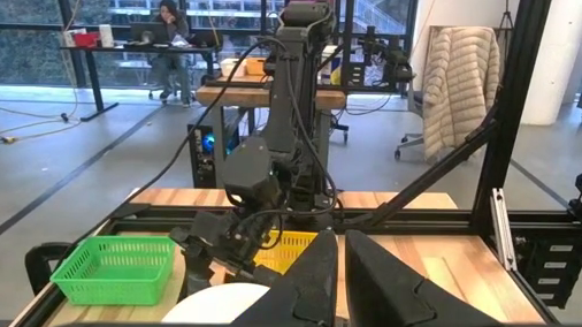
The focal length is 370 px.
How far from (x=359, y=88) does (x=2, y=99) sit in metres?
4.51

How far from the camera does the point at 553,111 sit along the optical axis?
153.51 inches

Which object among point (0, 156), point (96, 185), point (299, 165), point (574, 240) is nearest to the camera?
point (299, 165)

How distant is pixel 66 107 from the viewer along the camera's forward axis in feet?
14.65

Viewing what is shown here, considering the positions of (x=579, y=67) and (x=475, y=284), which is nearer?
(x=475, y=284)

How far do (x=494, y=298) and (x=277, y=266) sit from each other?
356 mm

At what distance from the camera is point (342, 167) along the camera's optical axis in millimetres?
3111

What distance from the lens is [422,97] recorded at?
303.3 centimetres

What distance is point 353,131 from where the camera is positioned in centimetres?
398.8

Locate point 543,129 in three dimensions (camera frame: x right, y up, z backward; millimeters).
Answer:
(2855, 387, -4054)

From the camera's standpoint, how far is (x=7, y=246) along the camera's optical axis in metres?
2.08

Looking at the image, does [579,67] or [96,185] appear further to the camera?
[579,67]

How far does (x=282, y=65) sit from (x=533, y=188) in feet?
9.42

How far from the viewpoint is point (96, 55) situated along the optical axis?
14.461 feet

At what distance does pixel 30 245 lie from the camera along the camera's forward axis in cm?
208.7

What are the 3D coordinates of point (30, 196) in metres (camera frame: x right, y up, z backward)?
(-1.780, -0.227, -2.613)

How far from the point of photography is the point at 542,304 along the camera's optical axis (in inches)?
21.53

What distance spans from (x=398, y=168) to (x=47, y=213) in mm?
2562

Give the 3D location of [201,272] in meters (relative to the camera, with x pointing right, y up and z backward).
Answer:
(-0.117, -0.144, -0.492)

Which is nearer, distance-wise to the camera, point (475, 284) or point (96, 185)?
point (475, 284)

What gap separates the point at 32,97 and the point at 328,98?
13.953 ft

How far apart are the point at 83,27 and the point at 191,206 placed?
4.02 meters

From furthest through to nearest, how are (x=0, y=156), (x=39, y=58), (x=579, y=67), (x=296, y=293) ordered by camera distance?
(x=39, y=58) > (x=579, y=67) > (x=0, y=156) > (x=296, y=293)
